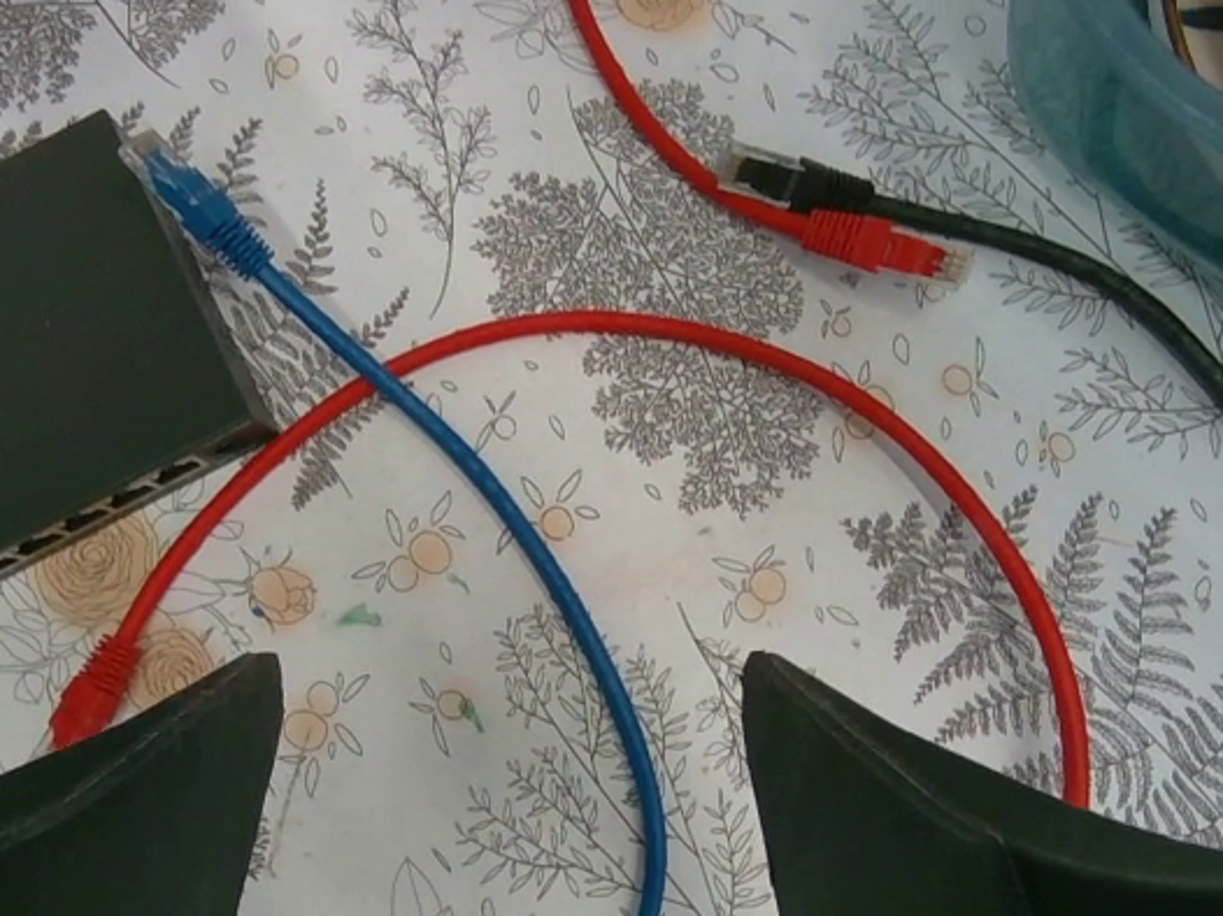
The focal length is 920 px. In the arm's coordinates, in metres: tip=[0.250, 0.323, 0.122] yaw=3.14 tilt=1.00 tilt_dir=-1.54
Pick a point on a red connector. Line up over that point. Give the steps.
Red connector: at (94, 696)
Going straight down, the gripper lands at: (534, 675)
Gap right in the image ≈ -0.121 m
Gap up in the image ≈ -0.006 m
Image right, in the arm's axes = (cos(yaw), sin(yaw)) = (cos(3.14), sin(3.14)) = (-1.000, 0.002)
Image up, in the arm's axes = (-sin(yaw), cos(yaw)) = (-0.002, -1.000)
Move = gap right × image right + gap up × image up = -0.121 × (-1.000, 0.002) + (-0.006) × (-0.002, -1.000) = (0.121, 0.006) m
Goal = tip + move = (0.250, 0.323) + (0.121, 0.006) = (0.371, 0.329) m
Distance to move = √(0.121² + 0.006²) = 0.121 m
Lined up before the move (within 0.02 m)? 0.121 ≥ 0.02, so no
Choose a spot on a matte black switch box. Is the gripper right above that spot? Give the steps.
Matte black switch box: at (12, 366)
Going straight down, the gripper lands at: (534, 675)
Gap right in the image ≈ -0.140 m
Gap up in the image ≈ 0.083 m
Image right, in the arm's axes = (cos(yaw), sin(yaw)) = (cos(3.14), sin(3.14)) = (-1.000, 0.002)
Image up, in the arm's axes = (-sin(yaw), cos(yaw)) = (-0.002, -1.000)
Move = gap right × image right + gap up × image up = -0.140 × (-1.000, 0.002) + 0.083 × (-0.002, -1.000) = (0.140, -0.083) m
Goal = tip + move = (0.250, 0.323) + (0.140, -0.083) = (0.390, 0.240) m
Distance to move = √(0.140² + (-0.083)²) = 0.163 m
Lined up (within 0.02 m)? 0.163 ≥ 0.02, so no
